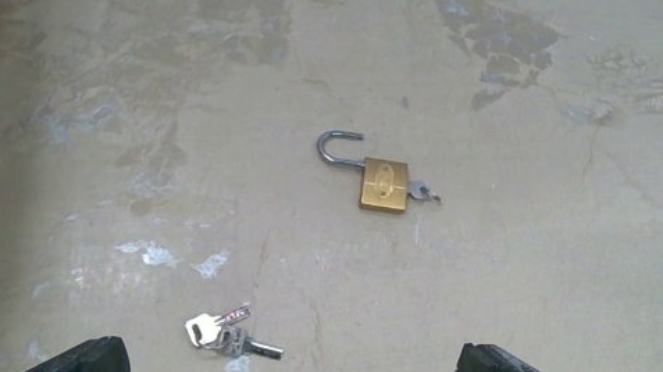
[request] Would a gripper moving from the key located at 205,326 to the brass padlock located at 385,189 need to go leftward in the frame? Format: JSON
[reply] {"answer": "no"}
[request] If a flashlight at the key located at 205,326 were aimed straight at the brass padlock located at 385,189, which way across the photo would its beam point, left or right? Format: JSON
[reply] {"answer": "right"}
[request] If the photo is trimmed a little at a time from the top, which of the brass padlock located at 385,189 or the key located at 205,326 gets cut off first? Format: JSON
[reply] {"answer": "the brass padlock"}
